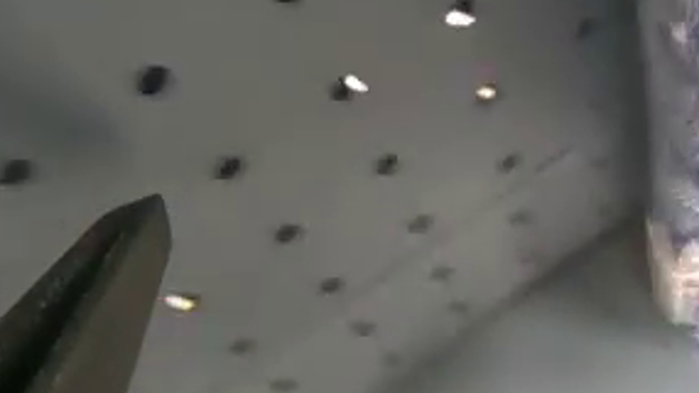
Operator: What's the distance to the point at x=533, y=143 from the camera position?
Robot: It's roughly 18.2 centimeters from the lens.
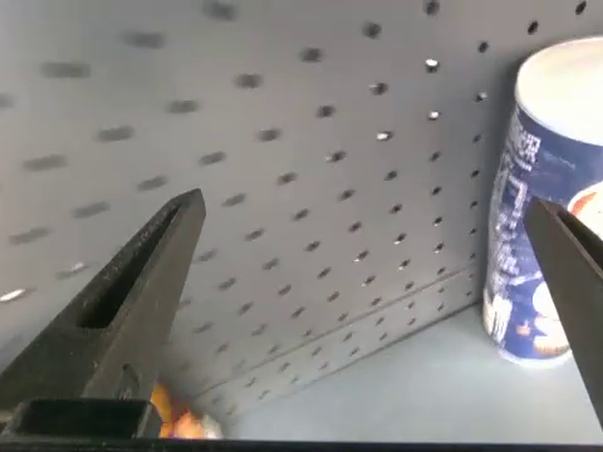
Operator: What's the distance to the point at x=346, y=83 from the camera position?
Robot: It's roughly 16.4 centimeters from the lens.
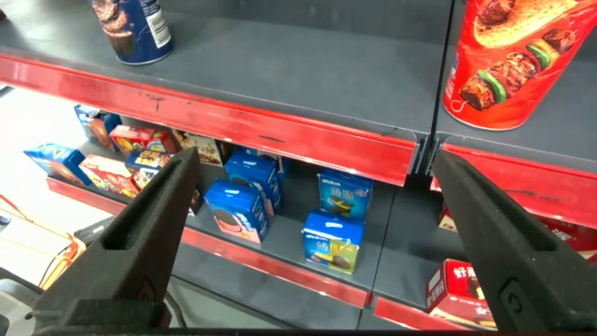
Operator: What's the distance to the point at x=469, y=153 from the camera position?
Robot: It's roughly 23.1 centimeters from the lens.
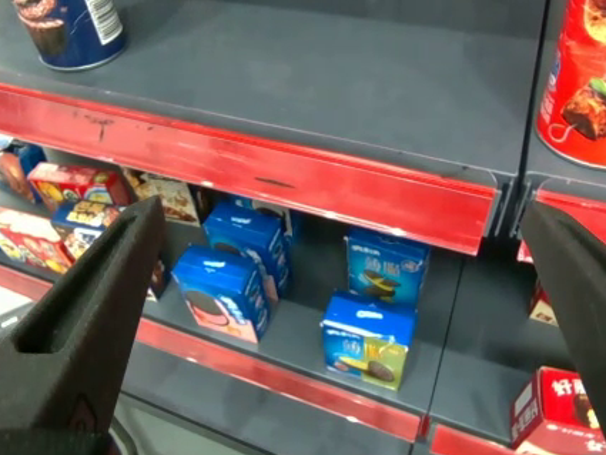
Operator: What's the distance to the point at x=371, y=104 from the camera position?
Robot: It's roughly 29.1 centimeters from the lens.
